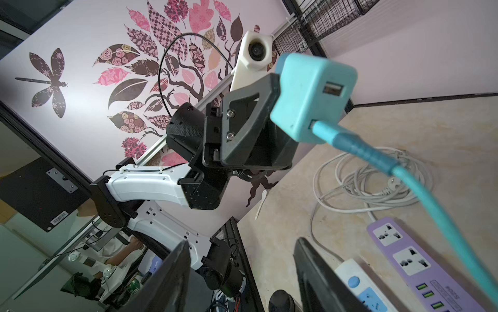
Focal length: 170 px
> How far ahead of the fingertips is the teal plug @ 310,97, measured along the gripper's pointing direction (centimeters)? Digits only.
2.5
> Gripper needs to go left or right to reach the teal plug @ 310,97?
right
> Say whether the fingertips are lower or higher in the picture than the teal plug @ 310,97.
lower
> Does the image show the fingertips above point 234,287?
yes
